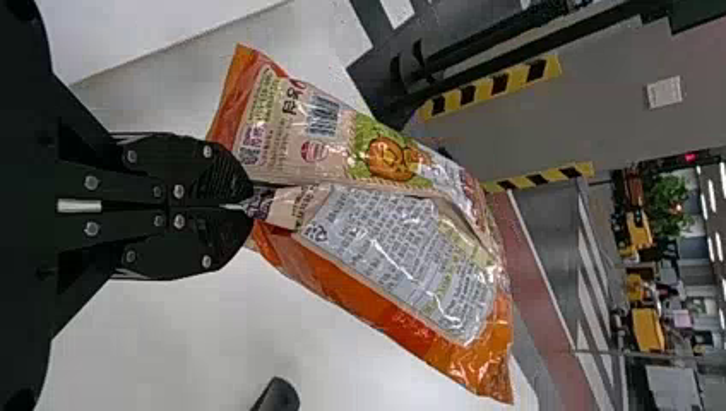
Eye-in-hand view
i need the depth for the spot at pixel (x=649, y=220)
Roughly 786 cm.
Which of the two, the spot at pixel (x=629, y=367) or the spot at pixel (x=435, y=69), is further from the camera?
The spot at pixel (x=629, y=367).
How much distance separates the camera from the spot at pixel (x=601, y=125)?
Roughly 189 cm.
What's farther from the viewpoint: the spot at pixel (x=449, y=112) or the spot at pixel (x=651, y=50)?
The spot at pixel (x=449, y=112).
Checking: how far is the spot at pixel (x=651, y=302) from my camera right now?
Roughly 769 cm.
Find the distance between the spot at pixel (x=649, y=220) and the spot at pixel (x=629, y=367).
Roughly 307 cm.
If you measured straight from the spot at pixel (x=651, y=302) to the spot at pixel (x=449, y=112) with a ruler, what would you get?
Roughly 813 cm.
Give an estimate of the distance between the spot at pixel (x=601, y=125) and the spot at pixel (x=435, y=69).
Roughly 92 cm.
